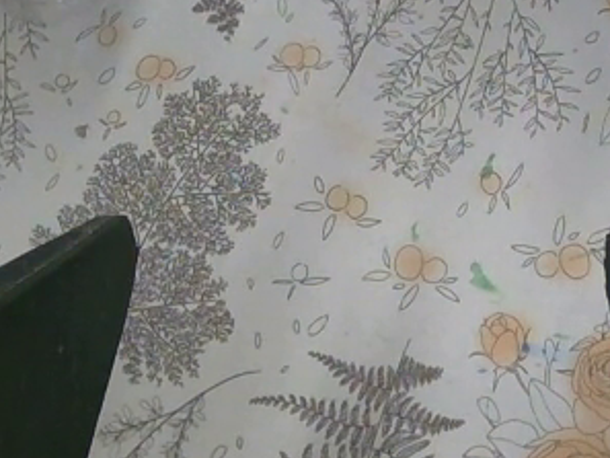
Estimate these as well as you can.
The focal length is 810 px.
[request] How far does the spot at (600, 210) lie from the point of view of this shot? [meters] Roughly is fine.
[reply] 0.29
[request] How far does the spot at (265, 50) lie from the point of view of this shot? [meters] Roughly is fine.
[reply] 0.32
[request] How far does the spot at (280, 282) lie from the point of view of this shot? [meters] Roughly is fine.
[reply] 0.31
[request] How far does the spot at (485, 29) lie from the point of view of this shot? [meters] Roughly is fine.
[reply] 0.31
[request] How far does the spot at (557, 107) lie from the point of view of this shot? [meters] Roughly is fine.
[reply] 0.30
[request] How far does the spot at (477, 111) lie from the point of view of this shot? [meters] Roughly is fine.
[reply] 0.30
